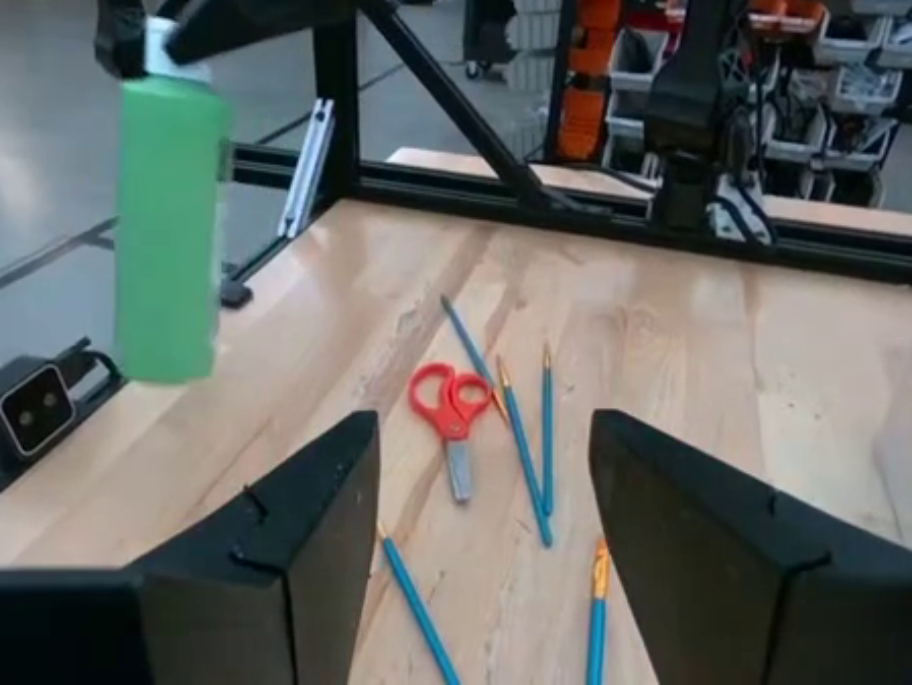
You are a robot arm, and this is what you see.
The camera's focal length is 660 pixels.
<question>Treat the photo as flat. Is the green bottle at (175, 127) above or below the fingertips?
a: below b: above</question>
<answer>b</answer>
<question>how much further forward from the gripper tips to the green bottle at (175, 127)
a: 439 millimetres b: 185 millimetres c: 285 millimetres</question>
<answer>b</answer>
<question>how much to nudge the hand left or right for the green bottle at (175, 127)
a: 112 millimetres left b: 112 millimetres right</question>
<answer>a</answer>
